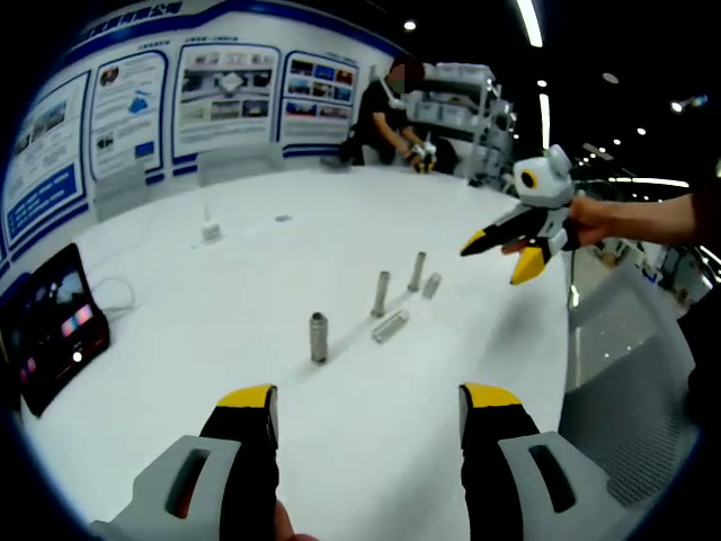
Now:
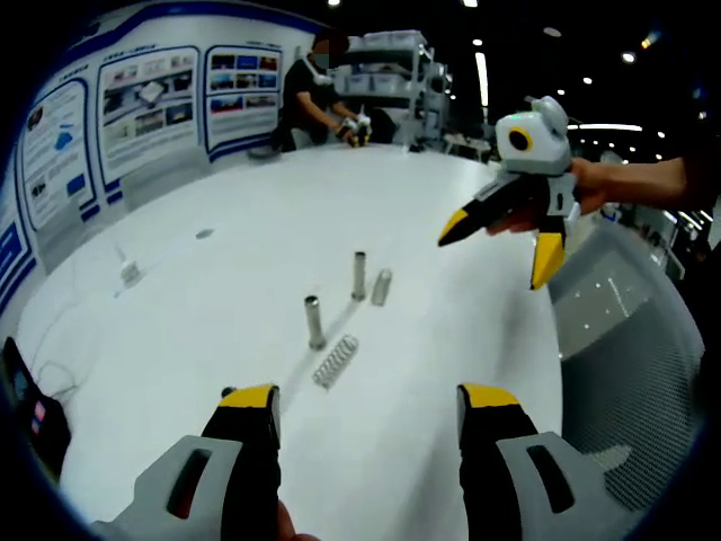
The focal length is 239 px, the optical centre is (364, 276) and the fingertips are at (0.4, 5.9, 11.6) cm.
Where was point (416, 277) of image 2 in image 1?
[459, 285]
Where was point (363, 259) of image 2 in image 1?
[423, 259]
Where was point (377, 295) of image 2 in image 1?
[428, 291]
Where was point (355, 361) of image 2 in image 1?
[405, 331]
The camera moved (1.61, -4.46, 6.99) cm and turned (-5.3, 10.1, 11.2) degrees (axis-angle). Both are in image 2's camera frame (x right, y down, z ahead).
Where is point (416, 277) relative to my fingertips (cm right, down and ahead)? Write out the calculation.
In image 1: (459, 285)
Lens distortion: small
Corrected for the turn = (459, 285) rotated by (5.3, -10.1, -11.2) degrees = (411, 249)
Shift in y = 249 − 277 = -28 px
Pixels from centre = 249 − 276 = -27 px
Depth = (focal length × move down − pixels from centre × move ahead) / shift = (239 × (-4.46) − (-27) × 6.99) / (-28) = (-1065.94 − (-188.73)) / (-28) = -877.21 / (-28) = 31.3 cm
Right of the camera ≈ 7.0 cm
Down from the camera ≈ 0.2 cm
From the fingertips = (right, down, depth) − fingertips = (7.0, 0.2, 31.3) − (0.4, 5.9, 11.6) = (6.6, -5.7, 19.7) cm
Between the fingers? no
